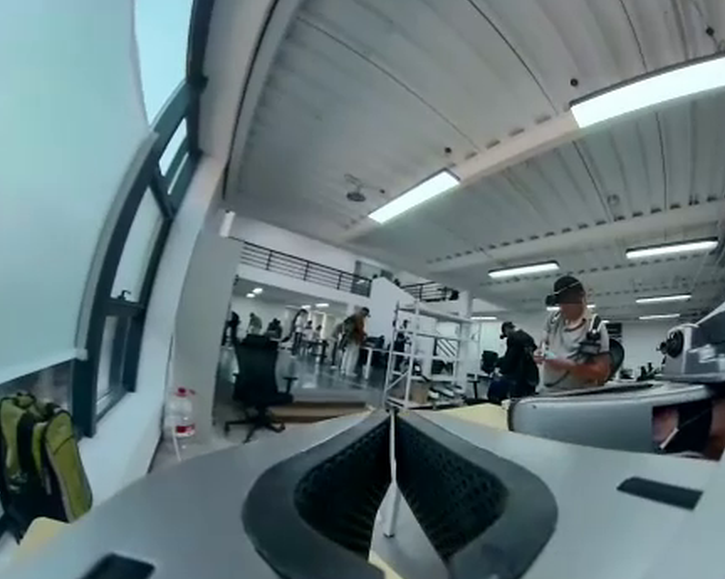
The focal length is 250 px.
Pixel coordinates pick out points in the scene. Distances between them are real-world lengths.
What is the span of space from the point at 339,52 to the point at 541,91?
1.363 m

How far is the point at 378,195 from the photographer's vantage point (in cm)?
292.7

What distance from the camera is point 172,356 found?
1794mm

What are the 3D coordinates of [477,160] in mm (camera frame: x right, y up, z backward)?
(977, 1132, -1923)

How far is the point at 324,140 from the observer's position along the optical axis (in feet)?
7.068

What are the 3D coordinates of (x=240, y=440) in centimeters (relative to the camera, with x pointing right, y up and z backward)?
(-113.3, -136.9, -204.5)

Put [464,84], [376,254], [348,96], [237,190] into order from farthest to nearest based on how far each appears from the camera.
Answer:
[376,254] > [237,190] > [348,96] > [464,84]

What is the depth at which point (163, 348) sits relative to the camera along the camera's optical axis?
5.781 ft

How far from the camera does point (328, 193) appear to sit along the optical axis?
3.067 metres

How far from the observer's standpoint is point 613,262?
3079mm

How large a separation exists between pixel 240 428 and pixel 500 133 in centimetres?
358.5

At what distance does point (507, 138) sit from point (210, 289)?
278.1 cm

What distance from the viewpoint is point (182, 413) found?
5.356 feet

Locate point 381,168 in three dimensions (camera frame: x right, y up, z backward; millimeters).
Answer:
(179, 1228, -2425)

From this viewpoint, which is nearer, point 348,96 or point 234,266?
point 348,96

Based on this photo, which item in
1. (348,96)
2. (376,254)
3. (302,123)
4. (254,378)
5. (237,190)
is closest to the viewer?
(348,96)

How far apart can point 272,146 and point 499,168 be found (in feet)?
7.054

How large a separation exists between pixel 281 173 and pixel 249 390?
2.372m

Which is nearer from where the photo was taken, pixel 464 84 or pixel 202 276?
pixel 464 84

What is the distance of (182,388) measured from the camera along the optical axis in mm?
1726

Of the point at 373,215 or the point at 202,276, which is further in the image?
the point at 373,215

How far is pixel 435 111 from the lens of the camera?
1635mm

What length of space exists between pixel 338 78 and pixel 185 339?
7.583 feet
